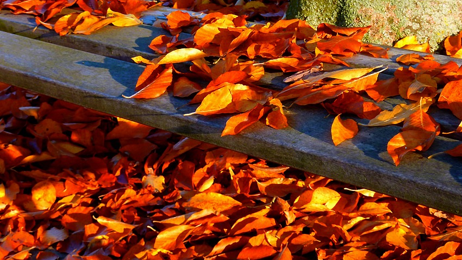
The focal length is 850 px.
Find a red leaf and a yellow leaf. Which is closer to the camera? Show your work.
Red leaf: at (153, 81), depth ≈ 118.6 cm
Yellow leaf: at (398, 113), depth ≈ 105.7 cm
Compare the depths: 105.7 < 118.6
Closer: yellow leaf
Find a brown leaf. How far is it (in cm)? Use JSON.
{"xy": [211, 202], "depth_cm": 140.6}
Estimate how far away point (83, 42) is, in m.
1.405
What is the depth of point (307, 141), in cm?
102.1
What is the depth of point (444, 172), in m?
0.945
